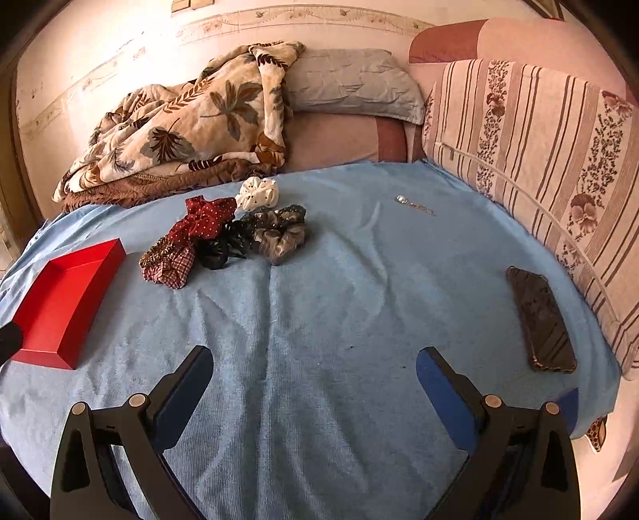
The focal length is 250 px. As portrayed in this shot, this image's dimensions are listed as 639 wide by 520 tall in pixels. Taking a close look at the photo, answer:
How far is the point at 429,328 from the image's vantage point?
21.8 centimetres

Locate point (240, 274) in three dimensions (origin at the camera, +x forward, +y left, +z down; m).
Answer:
(0.292, 0.092, -0.003)

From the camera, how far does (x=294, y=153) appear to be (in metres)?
0.57

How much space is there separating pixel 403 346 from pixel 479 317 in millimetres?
101

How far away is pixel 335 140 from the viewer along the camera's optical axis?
0.57 m

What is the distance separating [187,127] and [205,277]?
0.41m

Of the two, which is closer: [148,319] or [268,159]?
[148,319]

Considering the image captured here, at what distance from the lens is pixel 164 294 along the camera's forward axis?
268 mm

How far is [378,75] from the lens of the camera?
1.590 ft

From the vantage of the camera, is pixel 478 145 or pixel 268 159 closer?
pixel 478 145

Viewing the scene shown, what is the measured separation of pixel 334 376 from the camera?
0.19 metres

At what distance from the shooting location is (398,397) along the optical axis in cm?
17.0

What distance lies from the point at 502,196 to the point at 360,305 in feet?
1.29

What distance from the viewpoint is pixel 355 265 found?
29.3 centimetres

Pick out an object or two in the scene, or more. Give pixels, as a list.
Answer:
- phone [541,320]
- tray [64,304]

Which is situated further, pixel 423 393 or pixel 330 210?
pixel 330 210

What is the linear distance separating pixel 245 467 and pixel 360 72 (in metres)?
0.79

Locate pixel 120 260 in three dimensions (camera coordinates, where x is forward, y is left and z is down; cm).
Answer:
(31.4, 32.6, -2.7)
